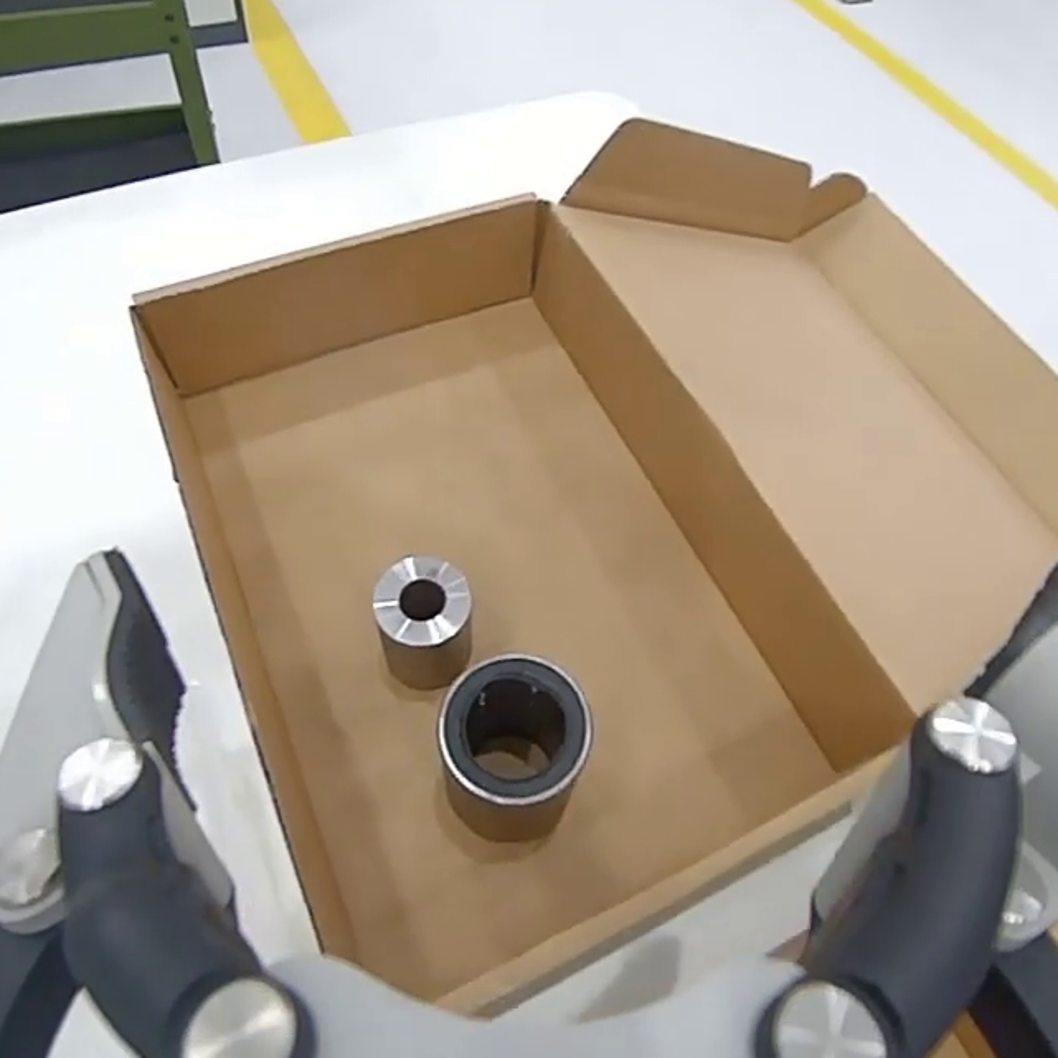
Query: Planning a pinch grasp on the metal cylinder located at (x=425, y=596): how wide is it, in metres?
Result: I'd estimate 0.035 m.
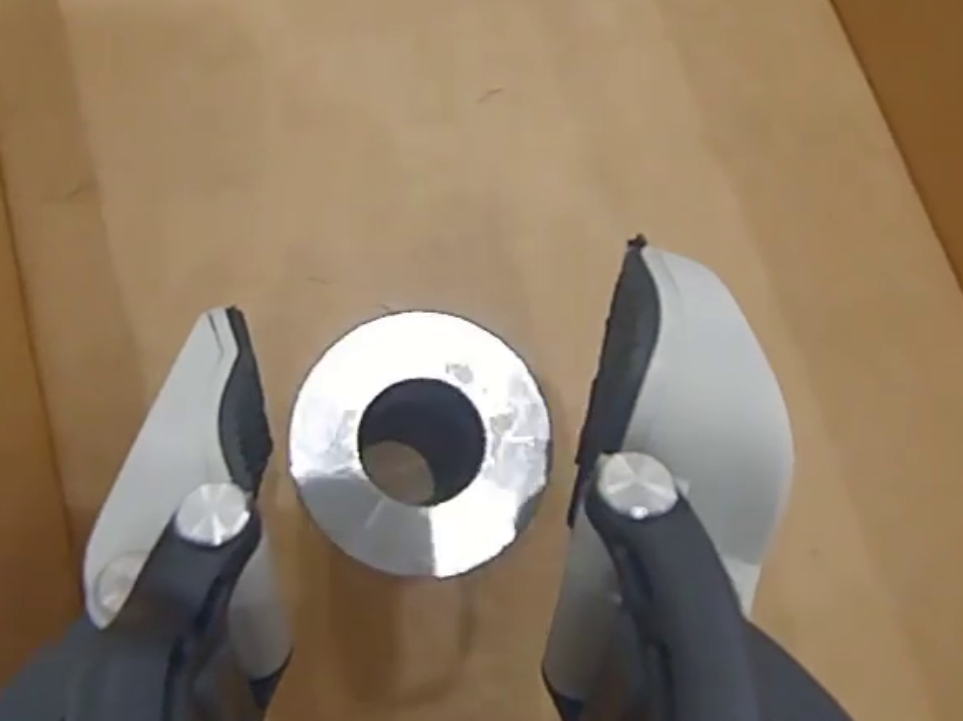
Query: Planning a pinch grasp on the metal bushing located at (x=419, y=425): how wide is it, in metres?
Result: I'd estimate 0.036 m.
